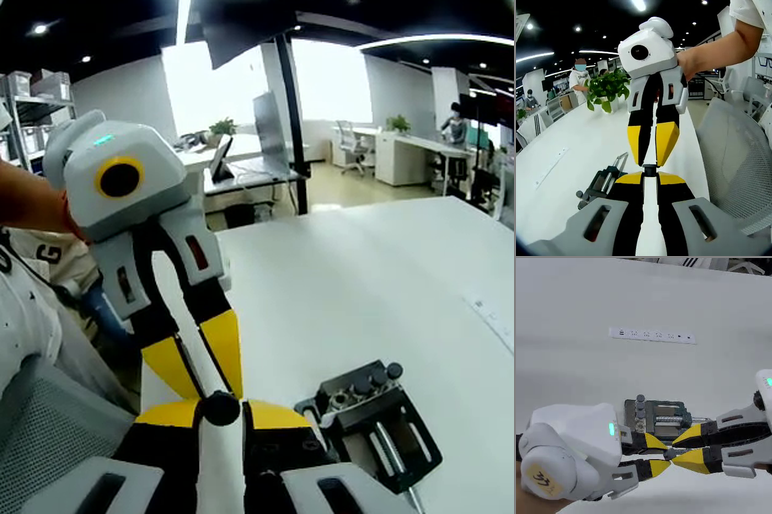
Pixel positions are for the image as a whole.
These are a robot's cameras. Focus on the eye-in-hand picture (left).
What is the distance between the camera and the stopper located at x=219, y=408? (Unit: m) 0.109 meters
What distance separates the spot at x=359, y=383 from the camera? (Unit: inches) 8.7 inches
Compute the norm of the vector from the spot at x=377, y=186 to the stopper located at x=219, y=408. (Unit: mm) 3893 millimeters
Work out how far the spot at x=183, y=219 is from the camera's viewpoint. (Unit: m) 0.163 meters
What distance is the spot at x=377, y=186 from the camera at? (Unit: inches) 133.6 inches
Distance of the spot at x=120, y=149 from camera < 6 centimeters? No
